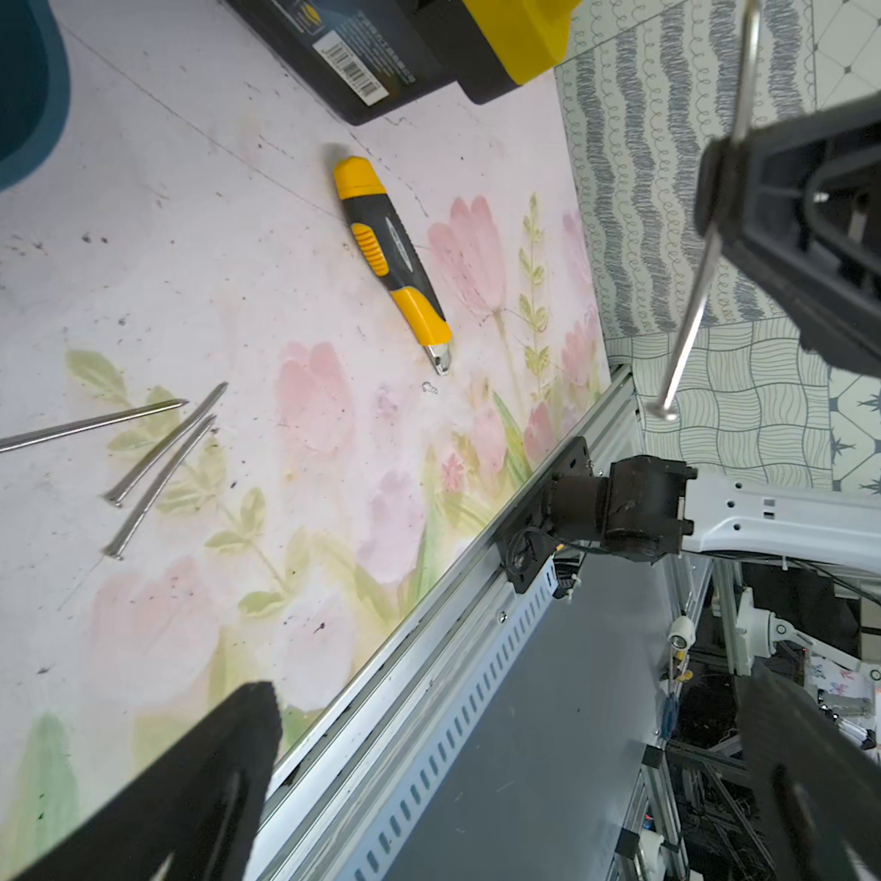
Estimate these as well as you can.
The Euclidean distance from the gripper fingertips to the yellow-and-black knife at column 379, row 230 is 304 mm.
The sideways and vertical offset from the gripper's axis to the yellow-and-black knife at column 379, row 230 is 86 mm to the left and 50 mm up.
